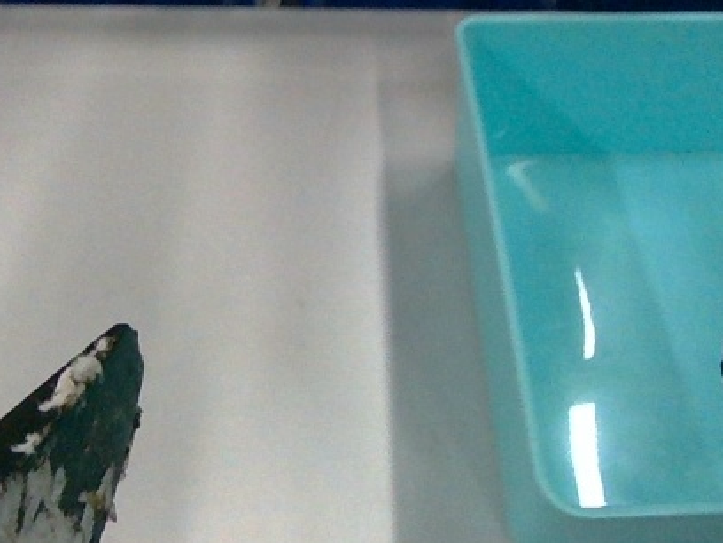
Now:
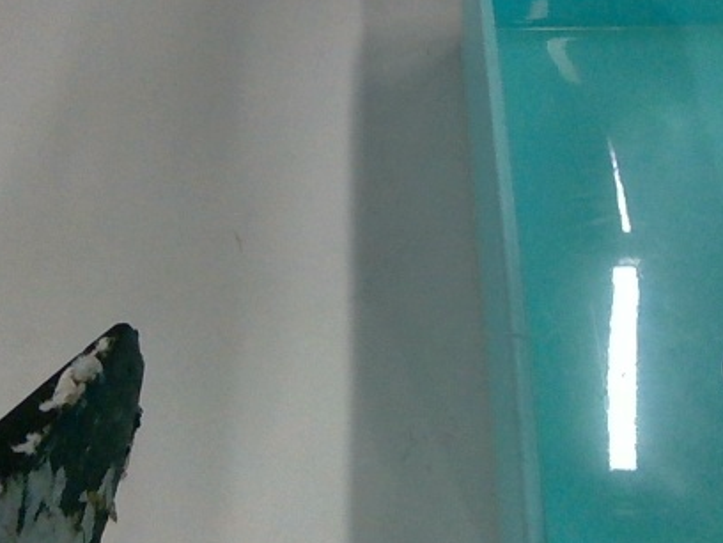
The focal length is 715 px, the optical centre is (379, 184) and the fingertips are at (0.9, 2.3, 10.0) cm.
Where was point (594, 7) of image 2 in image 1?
[550, 143]
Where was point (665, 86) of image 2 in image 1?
[603, 196]
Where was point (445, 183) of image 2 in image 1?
[451, 263]
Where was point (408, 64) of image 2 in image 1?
[414, 183]
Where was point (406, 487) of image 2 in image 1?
[434, 469]
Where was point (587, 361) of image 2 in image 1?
[566, 377]
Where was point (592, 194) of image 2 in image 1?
[558, 268]
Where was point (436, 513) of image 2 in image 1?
[457, 487]
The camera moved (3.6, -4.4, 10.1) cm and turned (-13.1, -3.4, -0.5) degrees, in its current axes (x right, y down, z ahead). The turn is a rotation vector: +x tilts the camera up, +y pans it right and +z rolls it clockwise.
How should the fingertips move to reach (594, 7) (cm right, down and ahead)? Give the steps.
In image 1: (550, 143)
Lens distortion: small
Corrected for the turn = (550, 143) rotated by (13.1, 3.4, 0.5) degrees = (605, -27)
Disparity in y = -27 - 7 = -34 px
Pixels from centre = -27 - 184 = -211 px
Depth = (focal length * move down - pixels from centre * move ahead) / disparity = (715 * (-4.4) - (-211) * 10.1) / (-34) = (-3146 - (-2131.1)) / (-34) = -1014.9 / (-34) = 29.8 cm
Right of the camera = (x - centre x) * depth / focal length = (594 - 379) * 29.8 / 715 = 9.0 cm
Down from the camera = (y - centre y) * depth / focal length = (7 - 184) * 29.8 / 715 = -7.4 cm
From the fingertips = (right, down, depth) - fingertips = (9.0, -7.4, 29.8) - (0.9, 2.3, 10.0) = (8.1, -9.7, 19.8) cm
Is that point where the fingertips would close? no
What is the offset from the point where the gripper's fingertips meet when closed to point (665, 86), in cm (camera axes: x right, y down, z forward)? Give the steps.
In image 1: (603, 196)
Lens distortion: small
Corrected for the turn = (603, 196) rotated by (13.1, 3.4, 0.5) degrees = (657, 31)
Disparity in y = 31 - 86 = -55 px
Pixels from centre = 31 - 184 = -153 px
Depth = (focal length * move down - pixels from centre * move ahead) / disparity = (715 * (-4.4) - (-153) * 10.1) / (-55) = (-3146 - (-1545.3)) / (-55) = -1600.7 / (-55) = 29.1 cm
Right of the camera = (x - centre x) * depth / focal length = (665 - 379) * 29.1 / 715 = 11.6 cm
Down from the camera = (y - centre y) * depth / focal length = (86 - 184) * 29.1 / 715 = -4.0 cm
From the fingertips = (right, down, depth) - fingertips = (11.6, -4.0, 29.1) - (0.9, 2.3, 10.0) = (10.7, -6.3, 19.1) cm
Is that point where the fingertips would close? no
